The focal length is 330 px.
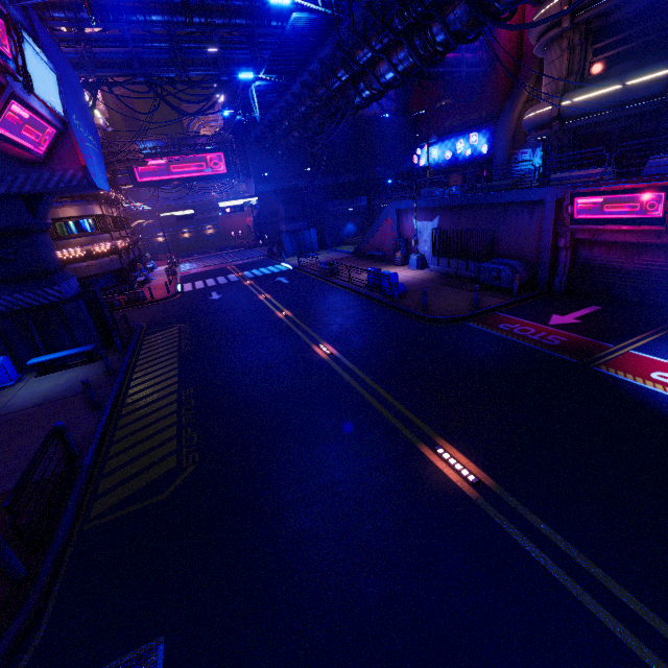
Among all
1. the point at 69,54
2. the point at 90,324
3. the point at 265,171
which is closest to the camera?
the point at 90,324

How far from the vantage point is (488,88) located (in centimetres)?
3050

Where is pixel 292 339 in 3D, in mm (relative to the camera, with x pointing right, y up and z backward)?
(-1884, -262, -15266)

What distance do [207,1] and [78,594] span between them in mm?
29170

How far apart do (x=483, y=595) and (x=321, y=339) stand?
10867mm

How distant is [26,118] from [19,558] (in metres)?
12.5

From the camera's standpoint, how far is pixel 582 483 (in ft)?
20.9

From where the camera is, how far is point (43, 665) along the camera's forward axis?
4.84 m

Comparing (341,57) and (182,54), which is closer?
(341,57)

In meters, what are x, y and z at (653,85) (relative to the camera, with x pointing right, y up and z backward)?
(14.02, 10.91, -14.63)

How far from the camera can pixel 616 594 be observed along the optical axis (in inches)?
185

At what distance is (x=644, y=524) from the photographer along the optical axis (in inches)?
217

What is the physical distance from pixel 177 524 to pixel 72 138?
15.3 m

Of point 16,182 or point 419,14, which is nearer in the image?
point 419,14

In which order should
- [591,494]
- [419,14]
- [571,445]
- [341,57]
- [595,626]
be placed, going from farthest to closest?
[341,57] → [419,14] → [571,445] → [591,494] → [595,626]

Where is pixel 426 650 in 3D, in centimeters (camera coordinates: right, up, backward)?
(122, -418, -440)

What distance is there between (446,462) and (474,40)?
15.3 m

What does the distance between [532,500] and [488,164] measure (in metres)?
34.8

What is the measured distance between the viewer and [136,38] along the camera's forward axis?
2033 cm

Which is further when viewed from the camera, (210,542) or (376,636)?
(210,542)

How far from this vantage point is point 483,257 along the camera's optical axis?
1942cm

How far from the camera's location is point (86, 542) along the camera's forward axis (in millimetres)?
6684

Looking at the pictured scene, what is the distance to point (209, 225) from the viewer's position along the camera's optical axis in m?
73.4
